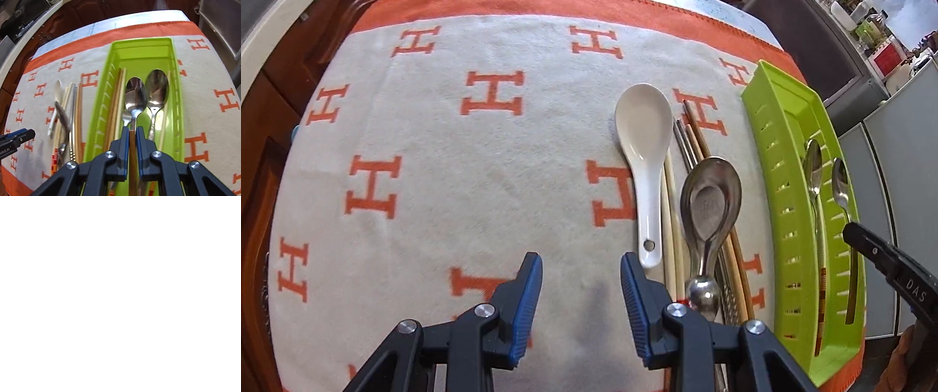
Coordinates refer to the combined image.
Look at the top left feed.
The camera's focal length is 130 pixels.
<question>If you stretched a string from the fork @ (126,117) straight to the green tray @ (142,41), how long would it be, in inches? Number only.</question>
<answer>5.7</answer>
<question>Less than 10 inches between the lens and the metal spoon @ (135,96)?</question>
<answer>Yes</answer>
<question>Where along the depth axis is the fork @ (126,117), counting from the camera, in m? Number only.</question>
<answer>0.190</answer>
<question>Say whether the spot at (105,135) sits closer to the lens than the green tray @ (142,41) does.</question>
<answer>Yes</answer>
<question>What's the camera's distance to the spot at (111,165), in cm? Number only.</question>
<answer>7.2</answer>
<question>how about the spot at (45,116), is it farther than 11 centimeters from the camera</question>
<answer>Yes</answer>
